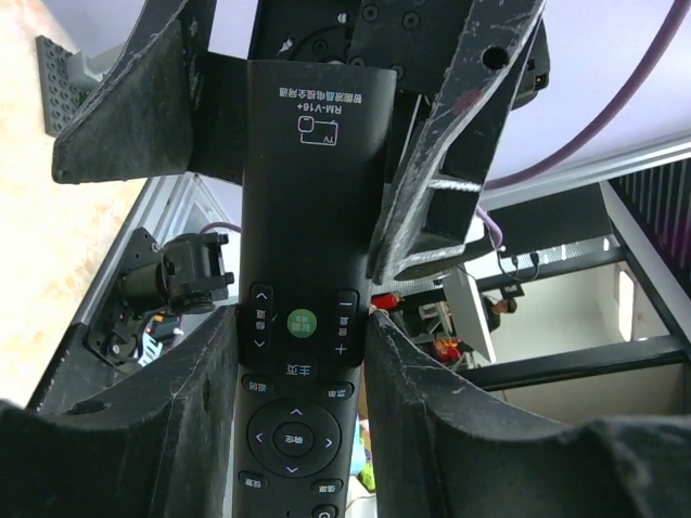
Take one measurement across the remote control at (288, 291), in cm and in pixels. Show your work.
True size ≈ 3.8 cm
Edges: (240, 289), (370, 295)
Size in the image = sqrt((370 - 240)^2 + (295 - 289)^2) = 130 px
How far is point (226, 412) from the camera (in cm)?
13.0
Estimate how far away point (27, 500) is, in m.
0.042
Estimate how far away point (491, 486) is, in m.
0.053
